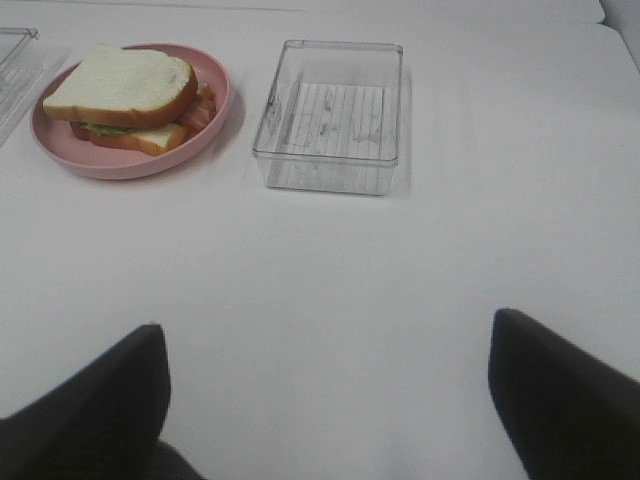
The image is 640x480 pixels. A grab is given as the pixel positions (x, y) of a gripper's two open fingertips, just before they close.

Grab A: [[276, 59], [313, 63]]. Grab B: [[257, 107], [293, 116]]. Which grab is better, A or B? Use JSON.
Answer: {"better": "B", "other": "finger_hits_object"}

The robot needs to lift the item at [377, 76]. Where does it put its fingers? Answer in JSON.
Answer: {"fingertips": [[255, 106], [296, 111]]}

